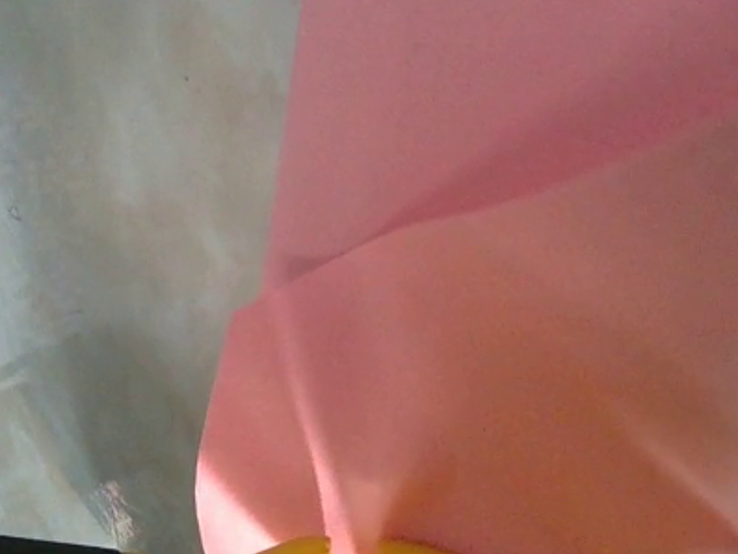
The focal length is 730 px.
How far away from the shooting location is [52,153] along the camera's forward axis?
0.472 ft

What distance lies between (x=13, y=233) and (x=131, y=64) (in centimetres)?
8.0

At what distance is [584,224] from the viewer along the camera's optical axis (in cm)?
6.2

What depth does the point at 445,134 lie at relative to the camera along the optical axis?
71 millimetres

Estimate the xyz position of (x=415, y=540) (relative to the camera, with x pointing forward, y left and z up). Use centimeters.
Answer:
(8.6, -0.6, -3.1)

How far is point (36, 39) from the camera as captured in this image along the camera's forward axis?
0.447ft

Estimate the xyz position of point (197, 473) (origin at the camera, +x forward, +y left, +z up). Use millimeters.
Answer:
(118, 28, -32)

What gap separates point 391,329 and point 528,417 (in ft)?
0.06

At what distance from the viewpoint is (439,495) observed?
0.265 feet

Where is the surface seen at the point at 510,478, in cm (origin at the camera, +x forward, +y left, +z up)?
(7.4, -1.4, -2.1)

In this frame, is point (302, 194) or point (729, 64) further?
point (302, 194)

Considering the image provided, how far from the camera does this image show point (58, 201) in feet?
0.48

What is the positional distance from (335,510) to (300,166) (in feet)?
0.14

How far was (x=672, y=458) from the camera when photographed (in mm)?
61

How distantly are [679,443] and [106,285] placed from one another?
0.11m

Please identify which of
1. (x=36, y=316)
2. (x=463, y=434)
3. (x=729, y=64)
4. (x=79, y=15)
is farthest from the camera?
(x=36, y=316)

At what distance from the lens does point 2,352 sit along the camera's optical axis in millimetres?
205

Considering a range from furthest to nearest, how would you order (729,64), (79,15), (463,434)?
(79,15) > (463,434) > (729,64)

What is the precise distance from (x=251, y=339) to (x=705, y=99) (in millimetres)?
65

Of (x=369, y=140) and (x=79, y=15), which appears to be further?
(x=79, y=15)

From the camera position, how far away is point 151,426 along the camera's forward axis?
14.1cm

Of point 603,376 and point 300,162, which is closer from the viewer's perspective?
point 603,376
